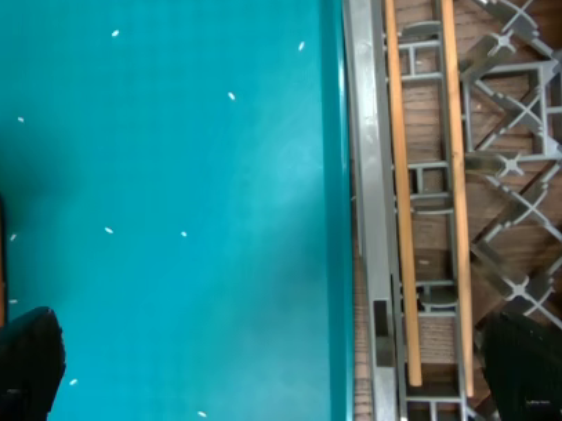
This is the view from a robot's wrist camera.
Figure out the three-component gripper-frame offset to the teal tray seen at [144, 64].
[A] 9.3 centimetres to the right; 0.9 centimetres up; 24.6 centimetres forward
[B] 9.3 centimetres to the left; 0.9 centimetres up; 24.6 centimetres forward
B

